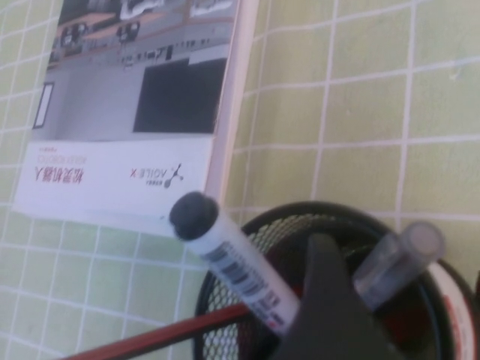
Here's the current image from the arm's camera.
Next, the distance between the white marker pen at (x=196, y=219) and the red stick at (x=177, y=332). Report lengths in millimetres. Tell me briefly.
Estimated: 46 mm.

